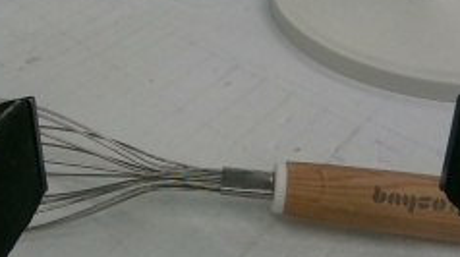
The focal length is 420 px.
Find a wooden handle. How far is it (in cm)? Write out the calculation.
Location: (385, 201)
Edge pixels: (383, 230), (390, 173)
Size in pixels = √((390 - 383)² + (230 - 173)²) = 57 px
True size ≈ 2.1 cm
Depth = focal length · true size / size in pixels = 420 · 2.1 / 57 = 15.5 cm
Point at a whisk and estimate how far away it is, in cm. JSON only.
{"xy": [101, 172], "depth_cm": 19.5}
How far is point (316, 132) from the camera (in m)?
0.205
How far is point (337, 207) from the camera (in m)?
0.153
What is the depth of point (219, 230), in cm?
16.7
